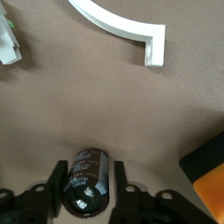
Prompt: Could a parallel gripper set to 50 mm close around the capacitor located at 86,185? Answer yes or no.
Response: Yes.

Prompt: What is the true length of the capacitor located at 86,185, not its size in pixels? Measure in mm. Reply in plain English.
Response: In real life, the capacitor located at 86,185 is about 47 mm long.

